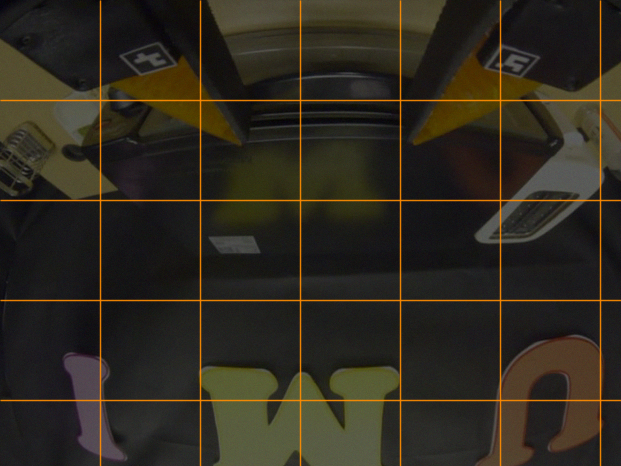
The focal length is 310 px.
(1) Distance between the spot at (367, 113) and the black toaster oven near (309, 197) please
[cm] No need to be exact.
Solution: 9
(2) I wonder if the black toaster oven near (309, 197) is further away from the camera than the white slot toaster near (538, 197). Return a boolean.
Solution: false
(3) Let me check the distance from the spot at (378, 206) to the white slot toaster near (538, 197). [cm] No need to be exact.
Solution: 20
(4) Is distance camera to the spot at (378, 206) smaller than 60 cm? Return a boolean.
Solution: true
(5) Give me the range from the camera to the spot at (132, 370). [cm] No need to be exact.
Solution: 47
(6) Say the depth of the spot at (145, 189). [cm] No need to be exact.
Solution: 21
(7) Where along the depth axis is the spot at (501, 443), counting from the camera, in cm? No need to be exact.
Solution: 33
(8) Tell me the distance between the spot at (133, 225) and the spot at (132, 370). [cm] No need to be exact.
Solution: 35
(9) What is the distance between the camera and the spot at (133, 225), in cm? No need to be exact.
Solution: 60
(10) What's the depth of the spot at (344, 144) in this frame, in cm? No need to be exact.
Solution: 17
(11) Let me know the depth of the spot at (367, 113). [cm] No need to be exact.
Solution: 15
